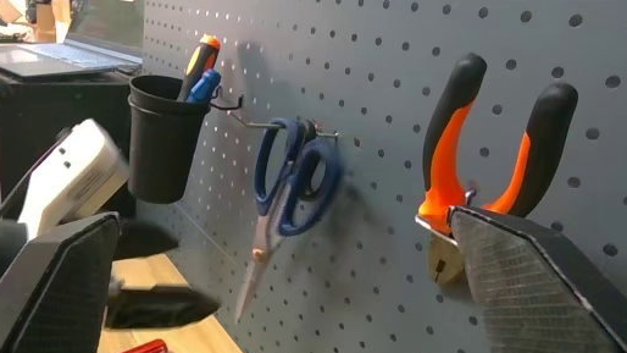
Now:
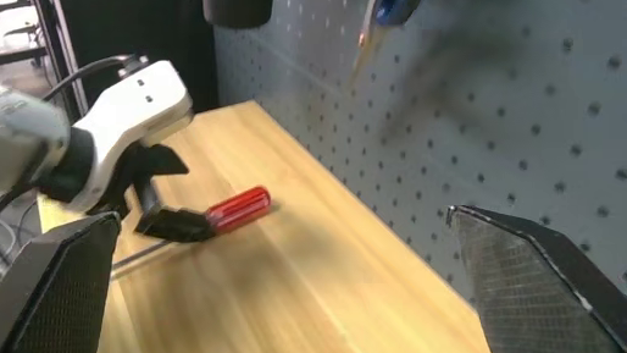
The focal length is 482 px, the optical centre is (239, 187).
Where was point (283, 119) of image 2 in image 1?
[189, 274]
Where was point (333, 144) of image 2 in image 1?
[228, 304]
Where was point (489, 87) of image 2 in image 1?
[339, 281]
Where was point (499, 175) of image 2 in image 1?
[347, 350]
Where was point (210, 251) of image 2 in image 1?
out of view
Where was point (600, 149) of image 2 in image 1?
[408, 340]
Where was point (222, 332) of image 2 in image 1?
out of view
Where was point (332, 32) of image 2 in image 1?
[233, 212]
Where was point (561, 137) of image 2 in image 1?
[385, 327]
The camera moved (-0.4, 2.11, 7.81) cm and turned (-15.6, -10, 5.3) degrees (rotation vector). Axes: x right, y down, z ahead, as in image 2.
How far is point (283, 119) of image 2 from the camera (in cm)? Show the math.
Match in image 1: (189, 274)
Lens distortion: small
Corrected for the turn = (189, 274) rotated by (15.6, 10, -5.3) degrees = (276, 142)
Parallax in y = 142 - 119 = 23 px
Pixels from centre = 142 - 187 = -45 px
Depth = (focal length * move down - pixels from centre * move ahead) / parallax = (482 * 2.11 - (-45) * 7.81) / 23 = (1017.02 - (-351.45)) / 23 = 1368.47 / 23 = 59.5 cm
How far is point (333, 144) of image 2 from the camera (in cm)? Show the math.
Match in image 1: (228, 304)
Lens distortion: small
Corrected for the turn = (228, 304) rotated by (15.6, 10, -5.3) degrees = (317, 168)
Parallax in y = 168 - 144 = 24 px
Pixels from centre = 168 - 187 = -19 px
Depth = (focal length * move down - pixels from centre * move ahead) / parallax = (482 * 2.11 - (-19) * 7.81) / 24 = (1017.02 - (-148.39)) / 24 = 1165.41 / 24 = 48.6 cm
